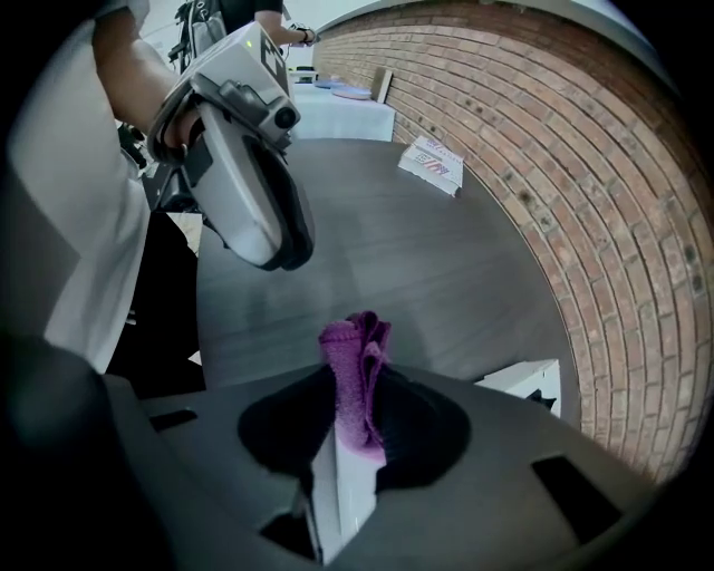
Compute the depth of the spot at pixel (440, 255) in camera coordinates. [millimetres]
283 millimeters or so.

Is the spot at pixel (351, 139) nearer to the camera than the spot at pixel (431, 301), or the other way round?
The nearer one is the spot at pixel (431, 301).

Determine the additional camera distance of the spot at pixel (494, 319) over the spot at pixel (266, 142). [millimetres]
151 millimeters farther.

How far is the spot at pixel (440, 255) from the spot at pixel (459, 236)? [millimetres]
roughly 90 millimeters

